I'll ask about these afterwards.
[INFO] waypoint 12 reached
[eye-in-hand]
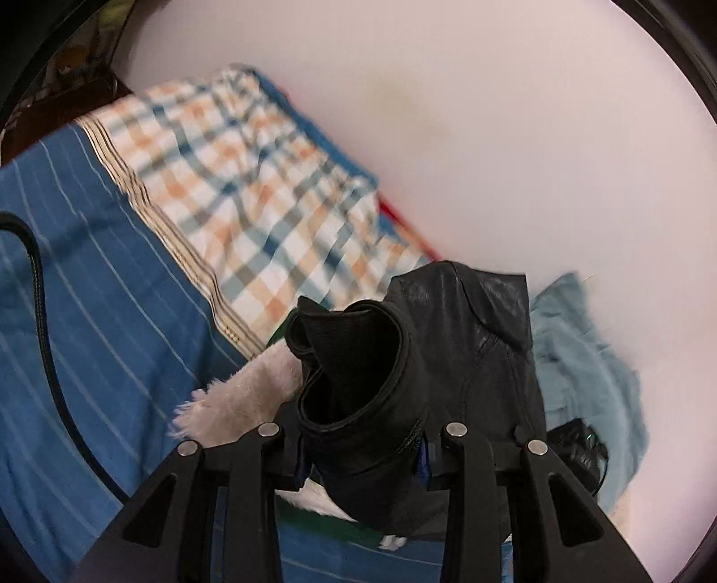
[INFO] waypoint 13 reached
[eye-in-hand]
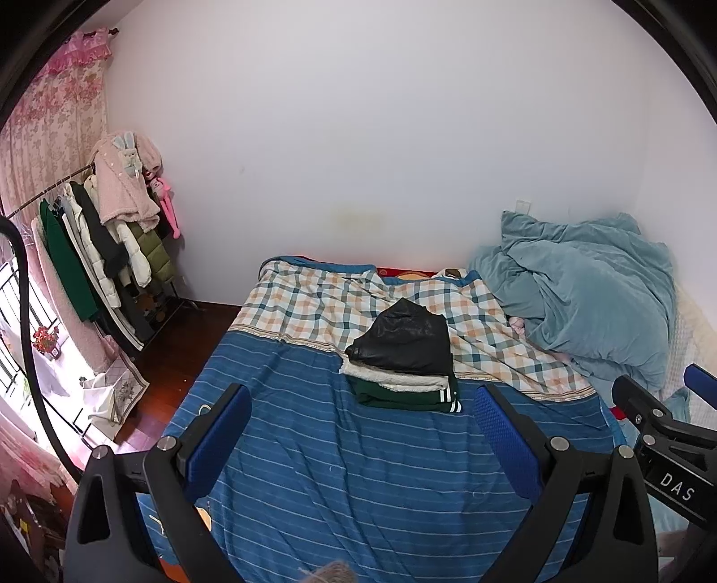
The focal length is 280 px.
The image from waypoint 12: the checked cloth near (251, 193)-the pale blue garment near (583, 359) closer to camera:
The checked cloth
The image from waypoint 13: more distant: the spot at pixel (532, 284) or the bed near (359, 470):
The spot at pixel (532, 284)
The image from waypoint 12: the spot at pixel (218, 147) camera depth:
18.6 in
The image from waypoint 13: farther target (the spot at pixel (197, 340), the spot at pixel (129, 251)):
The spot at pixel (197, 340)
